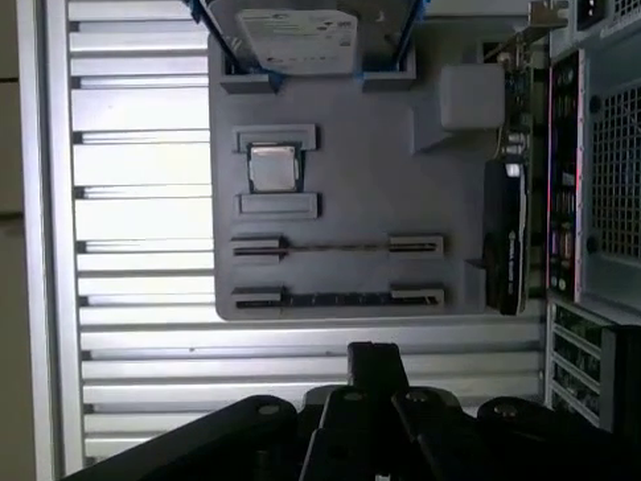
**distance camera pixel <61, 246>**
38.1 cm.

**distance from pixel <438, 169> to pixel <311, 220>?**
9.6 cm.

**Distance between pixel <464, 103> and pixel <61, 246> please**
30.1 cm.

